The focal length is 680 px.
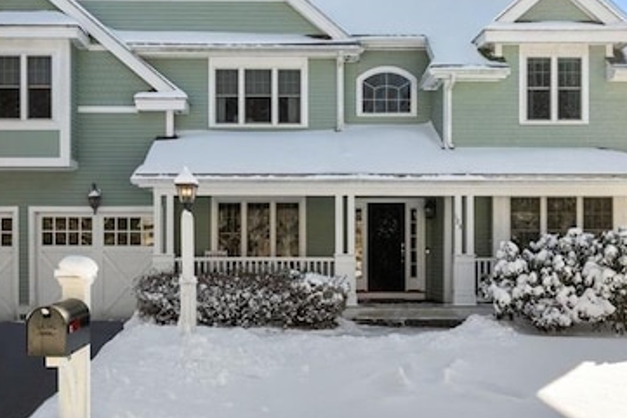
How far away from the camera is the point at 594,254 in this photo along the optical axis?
11.4m

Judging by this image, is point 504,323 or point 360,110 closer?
point 504,323

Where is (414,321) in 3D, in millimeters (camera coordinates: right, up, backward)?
(1798, -2019, -12309)

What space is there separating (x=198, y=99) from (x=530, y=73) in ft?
23.0

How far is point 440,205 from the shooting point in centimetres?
1419

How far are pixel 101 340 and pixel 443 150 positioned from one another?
759 centimetres

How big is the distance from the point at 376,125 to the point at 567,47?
13.9 ft

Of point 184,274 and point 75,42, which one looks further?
point 75,42

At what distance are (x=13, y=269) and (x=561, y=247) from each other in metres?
10.3

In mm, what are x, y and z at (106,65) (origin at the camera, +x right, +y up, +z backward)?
(-4167, 2906, -13353)

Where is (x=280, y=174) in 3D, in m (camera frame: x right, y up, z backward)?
(-0.61, 0.64, -12.30)

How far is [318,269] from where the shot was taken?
13.1 metres

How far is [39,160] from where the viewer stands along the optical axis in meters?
12.7

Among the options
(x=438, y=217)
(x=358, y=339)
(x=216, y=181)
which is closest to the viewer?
(x=358, y=339)

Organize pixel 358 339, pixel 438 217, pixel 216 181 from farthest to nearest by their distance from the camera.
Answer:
pixel 438 217 → pixel 216 181 → pixel 358 339

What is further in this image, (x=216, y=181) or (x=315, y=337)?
(x=216, y=181)

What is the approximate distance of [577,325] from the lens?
37.5 ft

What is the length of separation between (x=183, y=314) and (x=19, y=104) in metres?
5.72

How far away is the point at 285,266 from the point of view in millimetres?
13006

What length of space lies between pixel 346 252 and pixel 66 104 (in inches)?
241

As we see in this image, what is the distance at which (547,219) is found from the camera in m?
13.9

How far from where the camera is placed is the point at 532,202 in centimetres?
1394

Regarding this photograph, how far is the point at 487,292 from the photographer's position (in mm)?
11745
